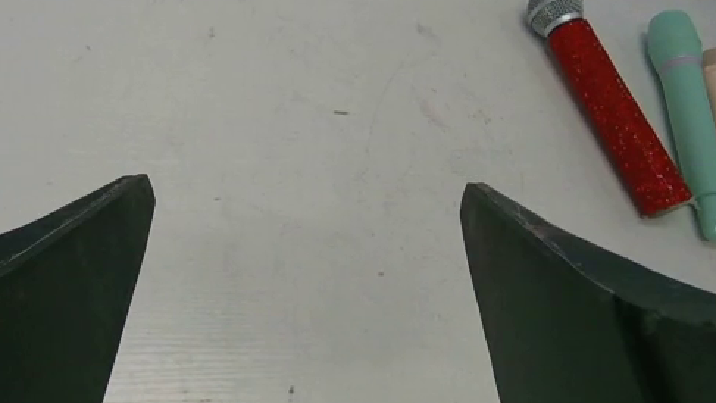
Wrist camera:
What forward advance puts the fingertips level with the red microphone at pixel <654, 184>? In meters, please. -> About 0.178m, forward only.
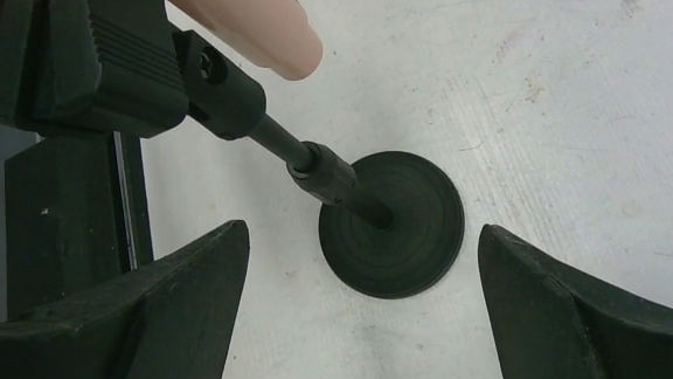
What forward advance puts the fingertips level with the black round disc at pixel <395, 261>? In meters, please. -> About 0.084m, forward only.
